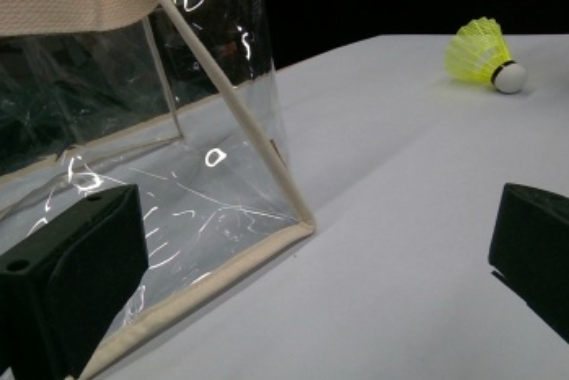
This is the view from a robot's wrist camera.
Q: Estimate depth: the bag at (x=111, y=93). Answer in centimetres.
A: 36.9 cm
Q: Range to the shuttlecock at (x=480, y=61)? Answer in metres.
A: 0.355 m
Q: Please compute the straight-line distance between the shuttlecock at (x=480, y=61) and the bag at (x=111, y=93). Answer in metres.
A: 0.381 m
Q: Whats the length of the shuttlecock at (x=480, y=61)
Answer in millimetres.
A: 75 mm
